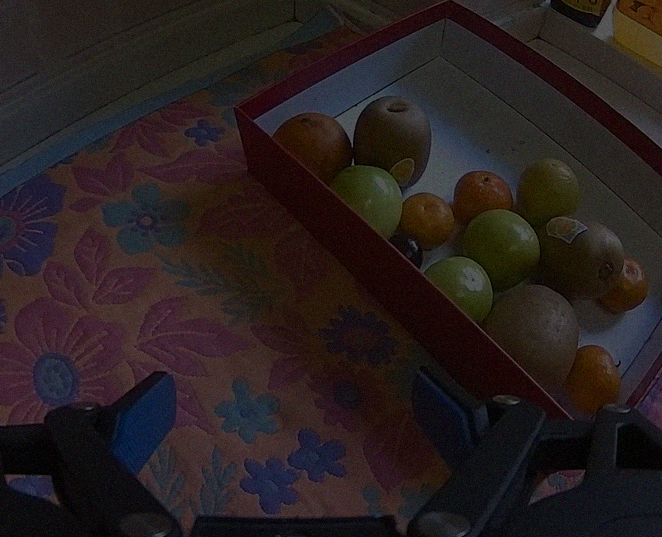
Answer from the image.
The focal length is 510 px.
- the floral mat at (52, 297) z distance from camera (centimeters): 30.5
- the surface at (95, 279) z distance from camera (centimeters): 31.6
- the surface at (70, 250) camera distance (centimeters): 32.7
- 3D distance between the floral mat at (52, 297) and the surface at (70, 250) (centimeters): 3.9
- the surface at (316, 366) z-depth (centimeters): 29.7
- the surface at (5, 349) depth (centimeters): 27.9
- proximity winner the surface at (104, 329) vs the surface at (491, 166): surface at (104, 329)
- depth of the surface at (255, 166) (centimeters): 36.1
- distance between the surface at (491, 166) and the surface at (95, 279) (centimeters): 30.4
